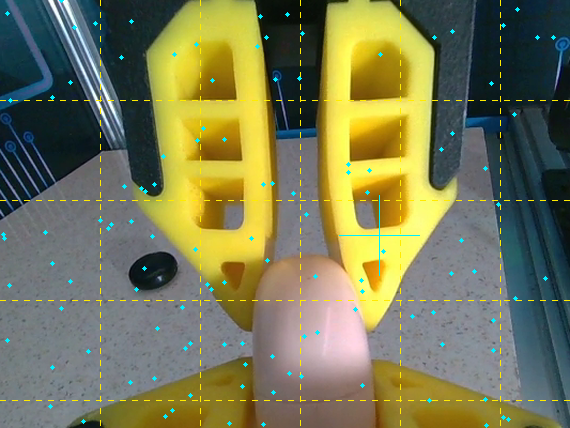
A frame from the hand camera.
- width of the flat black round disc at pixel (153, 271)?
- 48 mm.
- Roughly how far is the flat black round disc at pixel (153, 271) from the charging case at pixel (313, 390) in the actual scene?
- 387 mm.
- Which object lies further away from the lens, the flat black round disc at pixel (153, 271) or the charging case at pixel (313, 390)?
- The flat black round disc.
